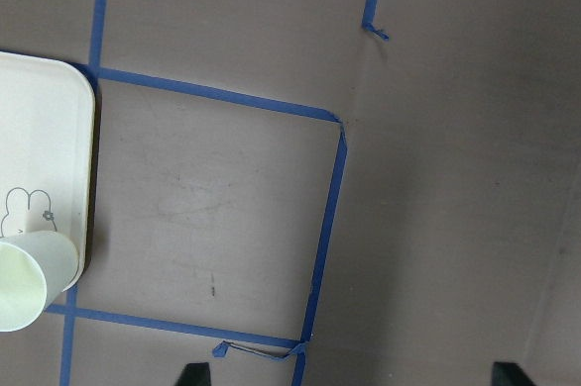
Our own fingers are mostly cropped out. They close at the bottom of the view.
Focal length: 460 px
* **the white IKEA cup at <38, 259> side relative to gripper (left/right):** Left
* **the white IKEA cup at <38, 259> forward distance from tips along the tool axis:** 0.217 metres
